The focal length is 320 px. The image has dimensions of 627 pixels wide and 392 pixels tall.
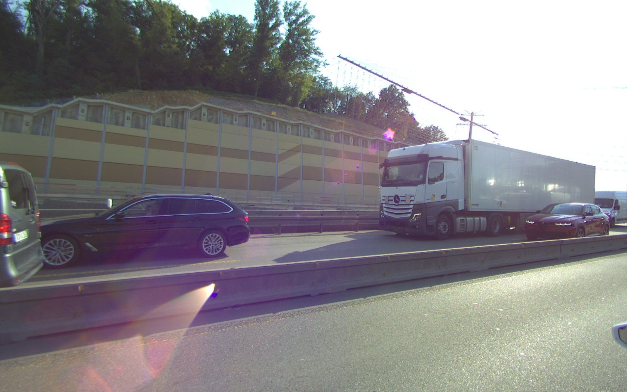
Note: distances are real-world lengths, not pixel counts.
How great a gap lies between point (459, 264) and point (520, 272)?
1315 mm

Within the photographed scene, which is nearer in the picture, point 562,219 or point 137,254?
point 137,254

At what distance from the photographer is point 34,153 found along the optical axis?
3722cm

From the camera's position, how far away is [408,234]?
13.2m

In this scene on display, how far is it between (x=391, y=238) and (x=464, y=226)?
12.5 ft

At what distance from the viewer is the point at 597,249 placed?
1057 centimetres

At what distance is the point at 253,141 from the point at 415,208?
145 ft

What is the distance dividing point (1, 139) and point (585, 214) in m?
51.8

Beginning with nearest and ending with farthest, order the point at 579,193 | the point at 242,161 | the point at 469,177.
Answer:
the point at 469,177 < the point at 579,193 < the point at 242,161

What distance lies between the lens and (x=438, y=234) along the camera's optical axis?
498 inches

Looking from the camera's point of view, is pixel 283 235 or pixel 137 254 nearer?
pixel 137 254

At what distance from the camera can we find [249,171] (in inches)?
2049

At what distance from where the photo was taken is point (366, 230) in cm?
1447

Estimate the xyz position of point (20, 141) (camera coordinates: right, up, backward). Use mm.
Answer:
(-33705, 6248, -36659)

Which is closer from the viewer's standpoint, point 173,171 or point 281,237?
point 281,237

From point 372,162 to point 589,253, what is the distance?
59868 millimetres

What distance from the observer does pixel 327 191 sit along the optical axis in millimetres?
60883

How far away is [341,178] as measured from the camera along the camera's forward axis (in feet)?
208

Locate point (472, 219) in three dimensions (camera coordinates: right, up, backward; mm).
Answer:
(6722, -853, -13790)

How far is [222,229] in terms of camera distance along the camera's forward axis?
318 inches

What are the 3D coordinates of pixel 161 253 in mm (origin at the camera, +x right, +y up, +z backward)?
(-3757, -1296, -7812)

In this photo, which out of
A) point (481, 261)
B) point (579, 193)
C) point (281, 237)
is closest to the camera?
point (481, 261)

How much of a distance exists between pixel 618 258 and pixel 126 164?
4751 cm
